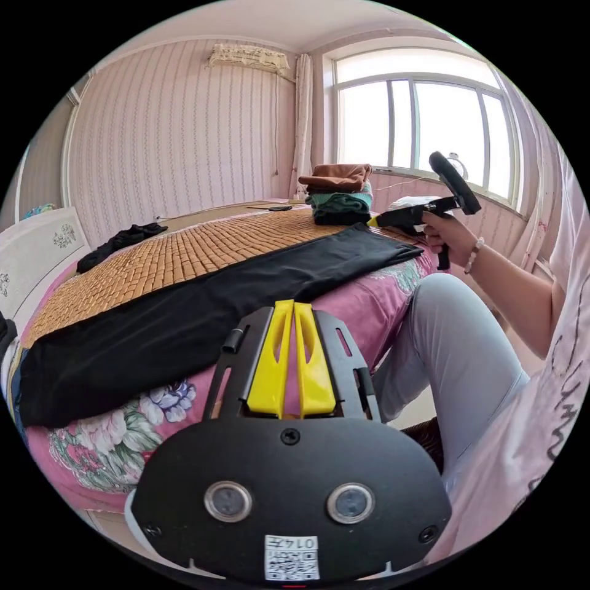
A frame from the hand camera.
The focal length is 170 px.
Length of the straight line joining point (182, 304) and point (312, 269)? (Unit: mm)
Roughly 257 mm

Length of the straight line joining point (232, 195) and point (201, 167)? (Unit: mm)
Roughly 564 mm

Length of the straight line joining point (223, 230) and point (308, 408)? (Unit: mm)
Roughly 870 mm

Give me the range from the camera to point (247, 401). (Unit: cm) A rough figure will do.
Roughly 6 cm

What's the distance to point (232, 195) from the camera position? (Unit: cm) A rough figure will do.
Roughly 197 cm

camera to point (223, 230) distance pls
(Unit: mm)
Roughly 754 mm

